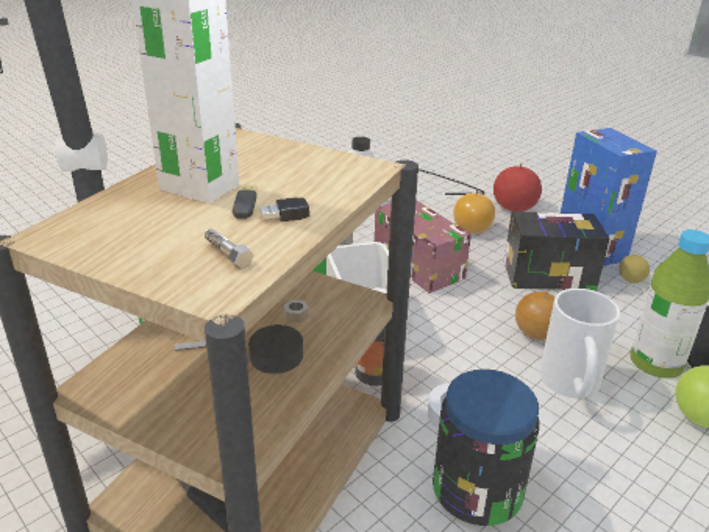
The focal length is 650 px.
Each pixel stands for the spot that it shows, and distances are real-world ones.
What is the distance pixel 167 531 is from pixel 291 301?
0.214 meters

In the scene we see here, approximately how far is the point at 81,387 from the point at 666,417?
57.3 cm

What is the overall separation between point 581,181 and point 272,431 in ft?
2.109

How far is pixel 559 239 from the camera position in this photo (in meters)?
0.845

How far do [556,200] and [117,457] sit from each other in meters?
0.811

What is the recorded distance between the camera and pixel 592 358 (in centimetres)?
64.7

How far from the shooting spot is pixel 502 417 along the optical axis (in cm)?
53.0

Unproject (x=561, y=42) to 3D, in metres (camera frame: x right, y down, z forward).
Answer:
(0.686, -0.740, 2.106)

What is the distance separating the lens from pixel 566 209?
0.969 metres

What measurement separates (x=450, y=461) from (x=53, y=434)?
1.031 feet

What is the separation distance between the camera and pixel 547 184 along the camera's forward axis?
3.846 feet

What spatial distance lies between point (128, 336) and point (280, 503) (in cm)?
19.5

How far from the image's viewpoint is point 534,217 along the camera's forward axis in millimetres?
885

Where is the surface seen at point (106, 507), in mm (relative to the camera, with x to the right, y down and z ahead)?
(-211, 207, 568)

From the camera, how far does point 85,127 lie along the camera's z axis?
911mm

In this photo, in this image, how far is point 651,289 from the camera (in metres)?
0.714

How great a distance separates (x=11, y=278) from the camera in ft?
1.386

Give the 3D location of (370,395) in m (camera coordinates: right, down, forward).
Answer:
(0.018, 0.135, 0.687)
